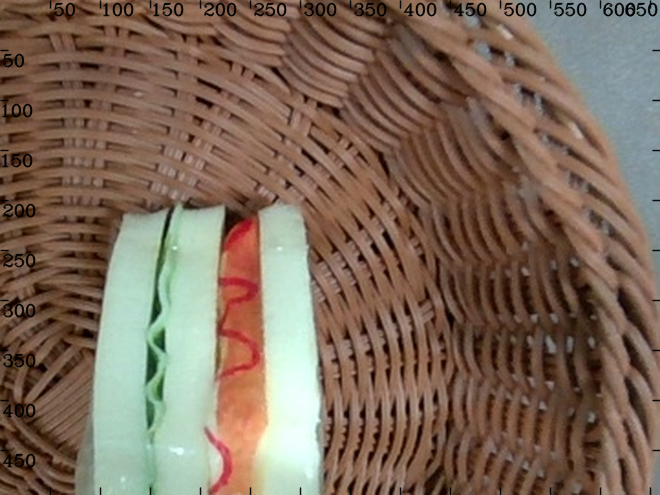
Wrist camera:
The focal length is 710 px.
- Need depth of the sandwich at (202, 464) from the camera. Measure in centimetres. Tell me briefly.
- Depth: 14cm.
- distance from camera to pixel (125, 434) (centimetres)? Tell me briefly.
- Roughly 15cm from the viewpoint.
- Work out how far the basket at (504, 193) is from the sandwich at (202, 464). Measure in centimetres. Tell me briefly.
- Close to 9cm.
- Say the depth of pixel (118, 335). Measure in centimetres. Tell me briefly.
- Approximately 16cm.
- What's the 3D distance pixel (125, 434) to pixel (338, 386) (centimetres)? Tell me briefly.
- I get 8cm.
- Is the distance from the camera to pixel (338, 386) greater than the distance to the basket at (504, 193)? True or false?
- true
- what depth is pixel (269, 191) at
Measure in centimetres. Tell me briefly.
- The camera is 19cm from pixel (269, 191).
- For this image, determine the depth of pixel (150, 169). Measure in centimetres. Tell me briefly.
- It's 19cm away.
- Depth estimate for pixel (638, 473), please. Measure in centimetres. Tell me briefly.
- Around 18cm.
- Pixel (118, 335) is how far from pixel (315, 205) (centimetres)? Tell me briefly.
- Estimated: 7cm.
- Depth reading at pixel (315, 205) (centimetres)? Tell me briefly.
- The depth is 20cm.
